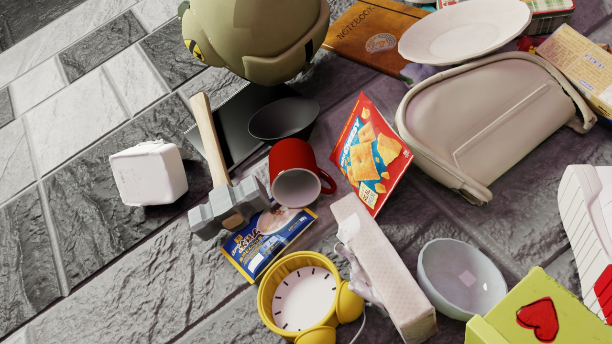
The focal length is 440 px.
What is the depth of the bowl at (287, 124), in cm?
73.5
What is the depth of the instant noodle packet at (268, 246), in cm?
65.1
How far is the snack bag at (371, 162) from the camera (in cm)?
63.1
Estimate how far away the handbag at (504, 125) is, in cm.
62.7
